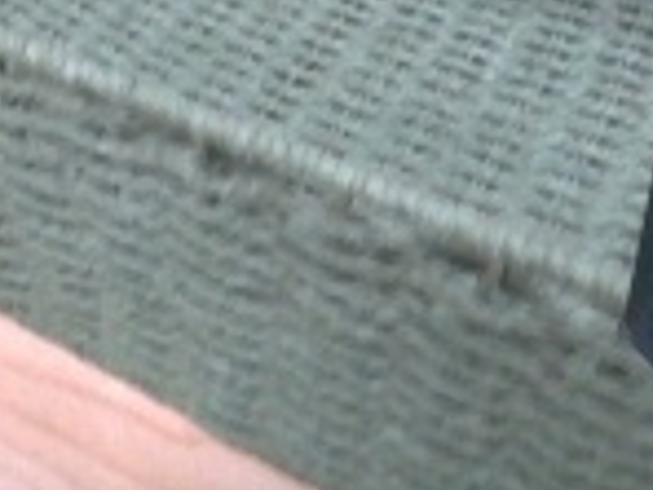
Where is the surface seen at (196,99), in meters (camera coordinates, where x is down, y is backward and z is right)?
(-0.053, -0.345, -0.048)

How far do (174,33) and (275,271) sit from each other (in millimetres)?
205

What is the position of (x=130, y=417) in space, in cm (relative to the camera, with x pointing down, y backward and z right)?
(4.7, -26.5, -5.4)

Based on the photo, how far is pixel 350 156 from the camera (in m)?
0.33

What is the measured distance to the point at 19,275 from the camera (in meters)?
0.26

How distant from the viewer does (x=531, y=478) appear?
199mm

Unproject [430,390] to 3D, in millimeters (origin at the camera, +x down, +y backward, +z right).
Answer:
(27, -194, 19)

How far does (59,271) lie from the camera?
24.1cm

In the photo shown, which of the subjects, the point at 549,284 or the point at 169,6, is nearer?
the point at 549,284

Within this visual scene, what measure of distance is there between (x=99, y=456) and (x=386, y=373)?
9.8 centimetres

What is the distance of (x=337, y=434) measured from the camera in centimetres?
22.6

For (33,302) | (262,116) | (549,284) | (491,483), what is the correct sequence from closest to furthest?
(549,284) < (491,483) < (33,302) < (262,116)

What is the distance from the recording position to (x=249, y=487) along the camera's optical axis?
0.26m

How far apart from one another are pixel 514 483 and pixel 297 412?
0.05m

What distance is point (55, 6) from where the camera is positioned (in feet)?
1.25

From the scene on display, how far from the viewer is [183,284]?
0.21 m

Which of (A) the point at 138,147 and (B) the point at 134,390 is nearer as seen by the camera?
(A) the point at 138,147

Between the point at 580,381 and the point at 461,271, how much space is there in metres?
0.03

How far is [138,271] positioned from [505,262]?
0.09 metres

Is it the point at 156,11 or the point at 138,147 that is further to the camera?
the point at 156,11

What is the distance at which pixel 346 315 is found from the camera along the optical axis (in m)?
0.19

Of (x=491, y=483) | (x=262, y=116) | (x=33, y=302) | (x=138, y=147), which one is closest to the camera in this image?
(x=138, y=147)
